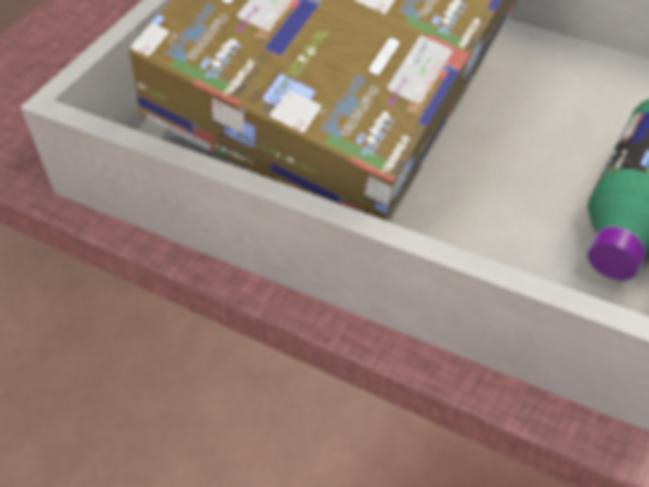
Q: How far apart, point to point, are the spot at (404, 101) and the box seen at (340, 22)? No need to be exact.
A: ~6 centimetres
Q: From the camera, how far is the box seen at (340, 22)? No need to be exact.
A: Somewhere near 57 centimetres.
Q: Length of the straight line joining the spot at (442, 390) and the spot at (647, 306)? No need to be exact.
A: Roughly 13 centimetres in a straight line.
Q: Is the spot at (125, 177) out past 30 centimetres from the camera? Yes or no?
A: Yes
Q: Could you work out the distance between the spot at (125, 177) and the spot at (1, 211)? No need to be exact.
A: Straight line: 12 centimetres.
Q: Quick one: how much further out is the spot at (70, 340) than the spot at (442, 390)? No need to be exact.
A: 105 centimetres more distance.
